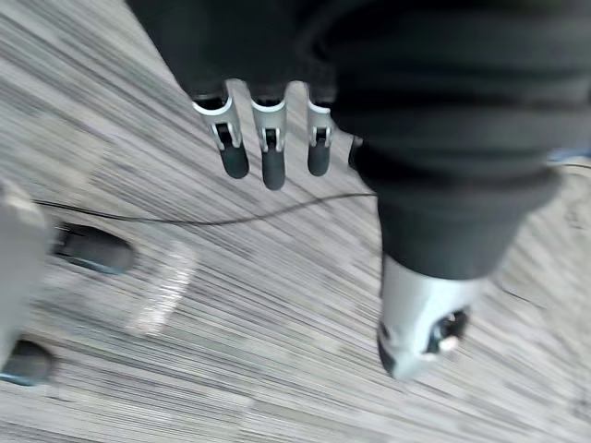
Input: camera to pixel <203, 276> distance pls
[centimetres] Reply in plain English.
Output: The estimated depth of pixel <203, 276> from the camera is 58.2 cm.
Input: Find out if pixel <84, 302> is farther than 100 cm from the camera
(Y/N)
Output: N
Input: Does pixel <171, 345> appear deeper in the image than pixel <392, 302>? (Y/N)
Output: Y
